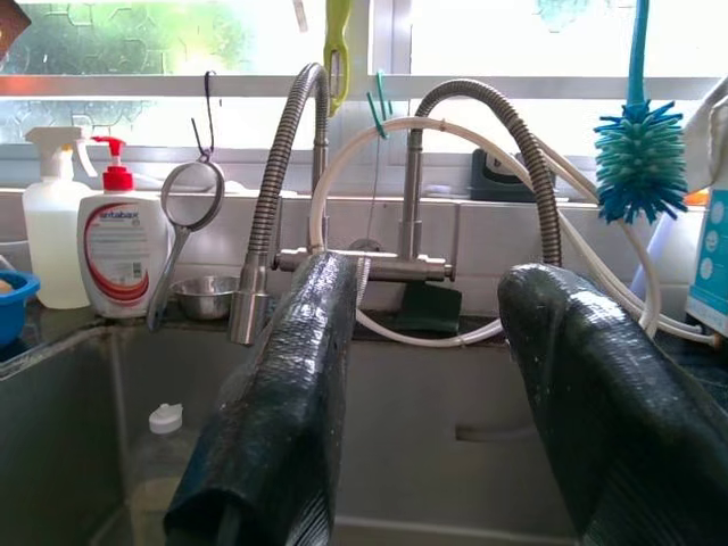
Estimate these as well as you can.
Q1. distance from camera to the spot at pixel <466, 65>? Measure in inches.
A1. 21.9 in

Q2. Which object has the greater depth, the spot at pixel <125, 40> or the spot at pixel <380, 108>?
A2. The spot at pixel <125, 40>

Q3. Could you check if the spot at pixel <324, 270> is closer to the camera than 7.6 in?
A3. Yes

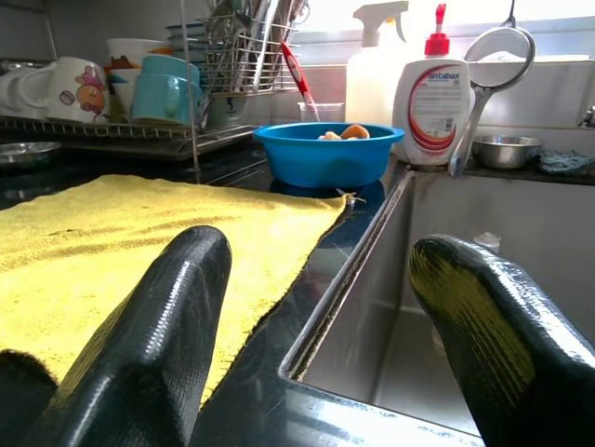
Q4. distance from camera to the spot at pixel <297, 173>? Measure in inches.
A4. 14.7 in

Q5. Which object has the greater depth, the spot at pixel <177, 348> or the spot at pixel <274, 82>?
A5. The spot at pixel <274, 82>

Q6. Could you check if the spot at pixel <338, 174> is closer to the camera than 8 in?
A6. No

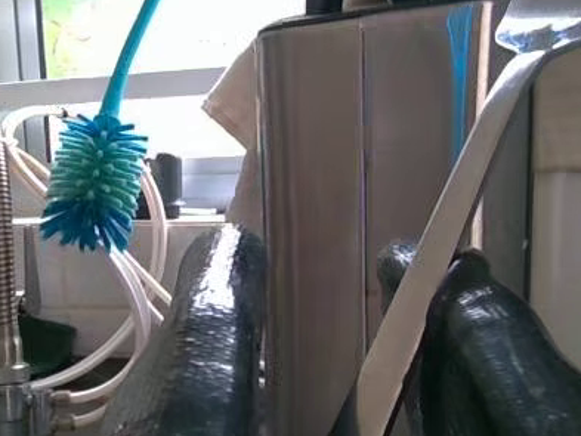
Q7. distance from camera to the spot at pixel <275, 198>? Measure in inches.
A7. 9.9 in

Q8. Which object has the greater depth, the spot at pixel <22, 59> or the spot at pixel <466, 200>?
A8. The spot at pixel <22, 59>

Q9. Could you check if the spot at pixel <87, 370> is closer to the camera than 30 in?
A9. Yes

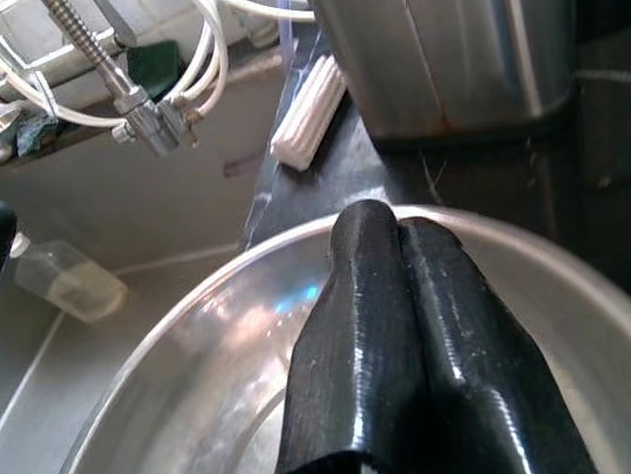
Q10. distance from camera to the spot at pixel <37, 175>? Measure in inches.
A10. 23.2 in

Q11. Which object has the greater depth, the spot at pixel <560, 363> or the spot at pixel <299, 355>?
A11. The spot at pixel <560, 363>

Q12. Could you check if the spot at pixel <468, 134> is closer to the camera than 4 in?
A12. No

